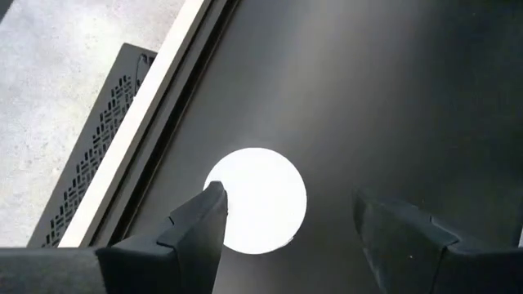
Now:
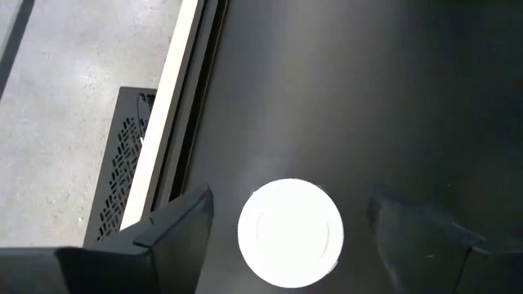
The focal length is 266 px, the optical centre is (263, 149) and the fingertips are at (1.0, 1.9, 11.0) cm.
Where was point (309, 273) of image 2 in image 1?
[270, 242]
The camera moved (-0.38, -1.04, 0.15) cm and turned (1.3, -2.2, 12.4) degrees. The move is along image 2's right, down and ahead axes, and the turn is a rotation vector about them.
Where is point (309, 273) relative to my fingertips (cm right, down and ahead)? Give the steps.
Match in image 1: (270, 242)
Lens distortion: small
Corrected for the turn = (270, 242) rotated by (-1.3, 2.2, -12.4) degrees = (301, 244)
Disparity in y = 244 - 273 = -29 px
Pixels from centre = 244 - 149 = 95 px
Depth = (focal length * move down - pixels from centre * move ahead) / disparity = (266 * (-1.04) - 95 * 0.15) / (-29) = (-276.64 - 14.25) / (-29) = -290.89 / (-29) = 10.0 cm
Right of the camera = (x - centre x) * depth / focal length = (309 - 263) * 10.0 / 266 = 1.7 cm
Down from the camera = (y - centre y) * depth / focal length = (273 - 149) * 10.0 / 266 = 4.7 cm
From the fingertips = (right, down, depth) - fingertips = (1.7, 4.7, 10.0) - (1.0, 1.9, 11.0) = (0.7, 2.8, -1.0) cm
Between the fingers? no
